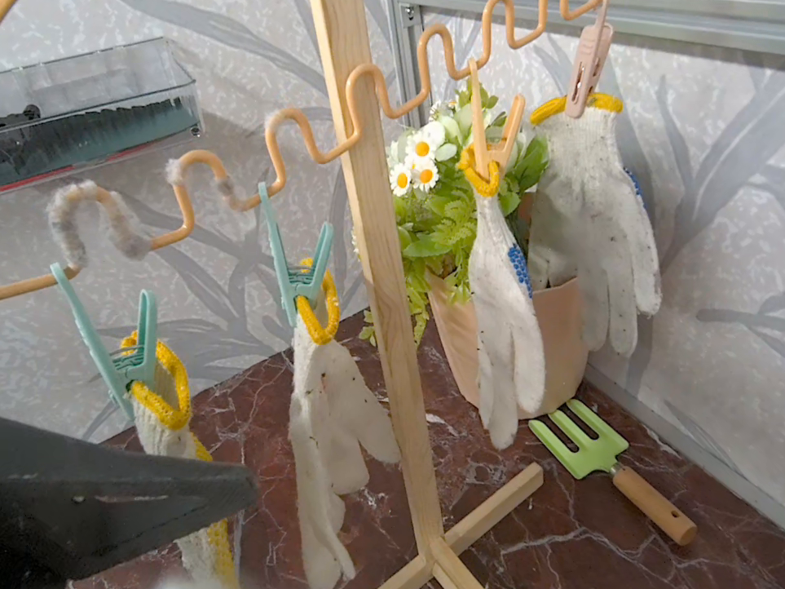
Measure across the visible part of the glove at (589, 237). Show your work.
Actual span ~ 19.3 cm
Endpoints: (570, 118), (606, 339)
Span in pixels = sqrt((606 - 570)**2 + (339 - 118)**2) = 224 px
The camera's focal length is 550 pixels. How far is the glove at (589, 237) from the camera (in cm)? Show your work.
Depth = focal length * actual span / span in pixels = 550 * 19.3 / 224 = 47.4 cm
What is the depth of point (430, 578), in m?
0.50
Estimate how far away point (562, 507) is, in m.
0.54
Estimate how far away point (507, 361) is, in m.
0.40
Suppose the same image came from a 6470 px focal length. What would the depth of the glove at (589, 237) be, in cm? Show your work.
Depth = focal length * actual span / span in pixels = 6470 * 19.3 / 224 = 557.5 cm
